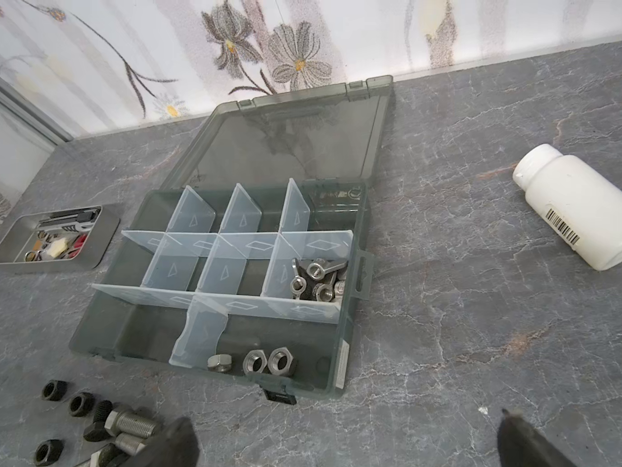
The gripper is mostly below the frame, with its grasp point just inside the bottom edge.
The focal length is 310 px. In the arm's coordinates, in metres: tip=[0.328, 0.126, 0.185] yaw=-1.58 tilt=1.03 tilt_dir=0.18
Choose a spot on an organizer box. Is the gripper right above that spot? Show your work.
Organizer box: pixel (146, 328)
Spot straight below the gripper: (408, 452)
Offset right in the picture ~ -0.295 m
Offset up in the picture ~ 0.115 m
Picture right, in the arm's axes = (cos(yaw), sin(yaw)) = (cos(-1.58), sin(-1.58)) = (-0.009, -1.000)
Picture up, in the arm's axes = (-sin(yaw), cos(yaw)) = (1.000, -0.009)
Move = offset right * picture right + offset up * picture up = -0.295 * (-0.009, -1.000) + 0.115 * (1.000, -0.009) = (0.118, 0.294) m
Goal = tip + move = (0.328, 0.126) + (0.118, 0.294) = (0.446, 0.420) m
Distance to move = sqrt(0.118**2 + 0.294**2) = 0.317 m
Lined up (within 0.02 m)? 0.317 >= 0.02, so no
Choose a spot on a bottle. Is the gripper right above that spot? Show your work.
Bottle: pixel (587, 211)
Spot straight below the gripper: (408, 452)
Offset right in the picture ~ 0.156 m
Offset up in the picture ~ 0.150 m
Picture right, in the arm's axes = (cos(yaw), sin(yaw)) = (cos(-1.58), sin(-1.58)) = (-0.009, -1.000)
Picture up, in the arm's axes = (-sin(yaw), cos(yaw)) = (1.000, -0.009)
Move = offset right * picture right + offset up * picture up = 0.156 * (-0.009, -1.000) + 0.150 * (1.000, -0.009) = (0.149, -0.157) m
Goal = tip + move = (0.328, 0.126) + (0.149, -0.157) = (0.477, -0.031) m
Distance to move = sqrt(0.149**2 + (-0.157)**2) = 0.216 m
Lined up (within 0.02 m)? 0.216 >= 0.02, so no
